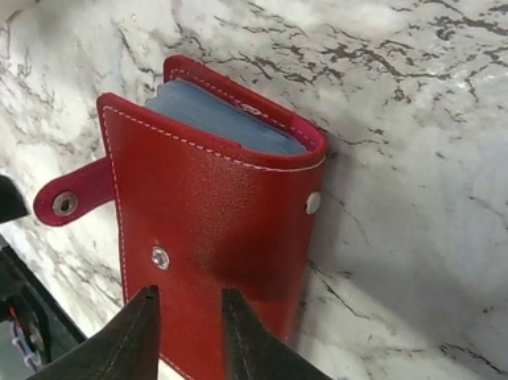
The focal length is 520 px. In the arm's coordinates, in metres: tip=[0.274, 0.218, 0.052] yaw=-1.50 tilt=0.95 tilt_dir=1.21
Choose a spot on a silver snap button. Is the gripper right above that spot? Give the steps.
Silver snap button: at (160, 259)
Spot straight below the gripper: (223, 282)
Error right in the picture ≈ -0.029 m
Error up in the picture ≈ -0.004 m
Picture right, in the arm's axes = (cos(yaw), sin(yaw)) = (cos(-1.50), sin(-1.50)) = (0.071, -0.997)
Picture up, in the arm's axes = (-sin(yaw), cos(yaw)) = (0.997, 0.071)
Move = error right × picture right + error up × picture up = -0.029 × (0.071, -0.997) + (-0.004) × (0.997, 0.071) = (-0.006, 0.029) m
New position = tip + move = (0.274, 0.218) + (-0.006, 0.029) = (0.268, 0.247) m
Distance to move = √((-0.006)² + 0.029²) = 0.030 m
Lined up (within 0.02 m)? 0.030 ≥ 0.02, so no
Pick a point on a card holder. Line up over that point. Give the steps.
Card holder: at (215, 213)
Spot straight below the gripper: (223, 282)
Error right in the picture ≈ -0.001 m
Error up in the picture ≈ 0.024 m
Picture right, in the arm's axes = (cos(yaw), sin(yaw)) = (cos(-1.50), sin(-1.50)) = (0.071, -0.997)
Picture up, in the arm's axes = (-sin(yaw), cos(yaw)) = (0.997, 0.071)
Move = error right × picture right + error up × picture up = -0.001 × (0.071, -0.997) + 0.024 × (0.997, 0.071) = (0.024, 0.003) m
New position = tip + move = (0.274, 0.218) + (0.024, 0.003) = (0.298, 0.221) m
Distance to move = √(0.024² + 0.003²) = 0.024 m
Lined up to begin with (within 0.02 m)? 0.024 ≥ 0.02, so no
